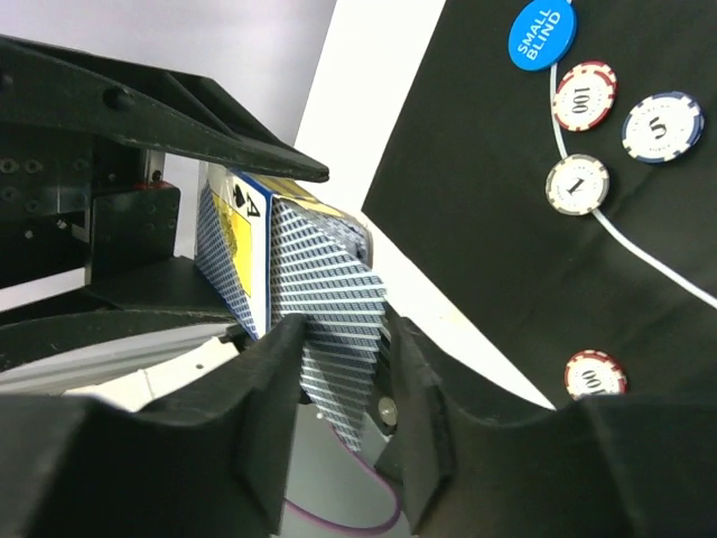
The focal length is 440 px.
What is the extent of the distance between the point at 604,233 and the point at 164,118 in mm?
279

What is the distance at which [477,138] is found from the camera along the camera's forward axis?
1.221 ft

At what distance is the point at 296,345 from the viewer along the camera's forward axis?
128mm

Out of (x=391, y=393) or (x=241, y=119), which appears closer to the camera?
(x=241, y=119)

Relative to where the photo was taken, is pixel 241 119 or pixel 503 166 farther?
pixel 503 166

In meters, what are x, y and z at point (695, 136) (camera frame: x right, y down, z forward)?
(0.191, -0.074, 0.246)

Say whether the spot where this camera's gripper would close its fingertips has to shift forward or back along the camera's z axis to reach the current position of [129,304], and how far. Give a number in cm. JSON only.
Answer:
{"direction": "forward", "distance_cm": 3.5}

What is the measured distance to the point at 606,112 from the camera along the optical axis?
0.940 ft

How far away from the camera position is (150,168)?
0.678 feet

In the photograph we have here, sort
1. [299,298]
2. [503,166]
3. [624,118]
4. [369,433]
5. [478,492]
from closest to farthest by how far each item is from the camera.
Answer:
[478,492] → [299,298] → [624,118] → [503,166] → [369,433]

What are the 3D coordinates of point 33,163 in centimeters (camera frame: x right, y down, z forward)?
(-11.5, -3.7, 15.6)

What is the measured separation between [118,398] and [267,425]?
332 millimetres

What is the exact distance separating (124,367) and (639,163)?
66.8cm

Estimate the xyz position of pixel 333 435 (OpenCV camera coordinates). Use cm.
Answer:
(-3.0, 21.8, 57.2)

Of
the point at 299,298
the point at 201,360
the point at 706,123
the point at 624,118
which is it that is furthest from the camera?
the point at 201,360

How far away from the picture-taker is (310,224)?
5.09 inches

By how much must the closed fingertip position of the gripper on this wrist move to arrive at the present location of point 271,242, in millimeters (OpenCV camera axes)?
(-26, -27, 3)

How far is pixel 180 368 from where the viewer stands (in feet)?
1.27

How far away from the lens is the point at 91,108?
14.5 centimetres

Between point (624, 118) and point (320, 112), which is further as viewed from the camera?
point (320, 112)

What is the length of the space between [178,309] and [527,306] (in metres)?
0.26

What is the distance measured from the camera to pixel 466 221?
38.8cm

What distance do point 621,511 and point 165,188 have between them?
219 millimetres

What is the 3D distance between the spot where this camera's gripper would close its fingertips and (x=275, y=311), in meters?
0.03

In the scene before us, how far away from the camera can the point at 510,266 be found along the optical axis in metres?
0.36

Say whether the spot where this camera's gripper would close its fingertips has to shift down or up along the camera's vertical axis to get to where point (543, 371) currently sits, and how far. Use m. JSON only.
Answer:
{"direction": "down", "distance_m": 0.062}

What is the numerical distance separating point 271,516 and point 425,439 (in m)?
0.04
